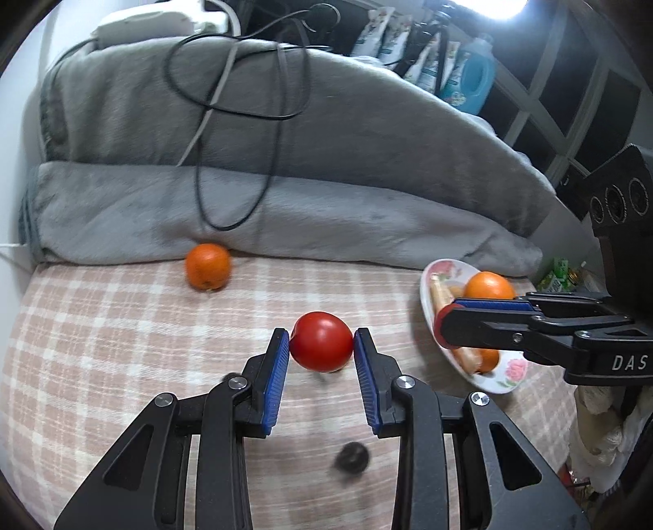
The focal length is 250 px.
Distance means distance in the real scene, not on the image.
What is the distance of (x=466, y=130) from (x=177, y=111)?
1.016 feet

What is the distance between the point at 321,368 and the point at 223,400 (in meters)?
0.058

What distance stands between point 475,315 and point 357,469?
0.126 meters

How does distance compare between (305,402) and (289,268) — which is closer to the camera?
(305,402)

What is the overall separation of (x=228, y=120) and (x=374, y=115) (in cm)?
13.9

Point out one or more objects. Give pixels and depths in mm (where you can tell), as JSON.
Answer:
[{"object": "folded grey blanket", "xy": [286, 212], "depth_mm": 222}, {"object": "checked cloth", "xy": [102, 347]}, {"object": "red tomato", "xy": [321, 341], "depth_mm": 114}, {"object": "loose orange", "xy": [207, 266], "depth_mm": 187}]

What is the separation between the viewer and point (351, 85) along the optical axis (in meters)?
0.183

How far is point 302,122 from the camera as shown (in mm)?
206

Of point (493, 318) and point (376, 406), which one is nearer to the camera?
point (376, 406)

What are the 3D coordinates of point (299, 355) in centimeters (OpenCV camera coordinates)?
(-1.1, 4.1, 11.7)

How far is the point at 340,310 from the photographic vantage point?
235mm

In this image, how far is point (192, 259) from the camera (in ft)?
0.605

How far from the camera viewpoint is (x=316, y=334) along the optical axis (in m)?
0.115

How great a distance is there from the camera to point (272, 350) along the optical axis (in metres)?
0.100

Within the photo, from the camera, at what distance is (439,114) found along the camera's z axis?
21.2 centimetres

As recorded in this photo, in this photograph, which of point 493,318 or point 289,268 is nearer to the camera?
point 493,318

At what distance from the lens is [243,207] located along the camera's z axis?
0.690 feet

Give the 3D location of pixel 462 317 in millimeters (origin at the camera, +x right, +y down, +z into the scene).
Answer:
(66, 22, 103)
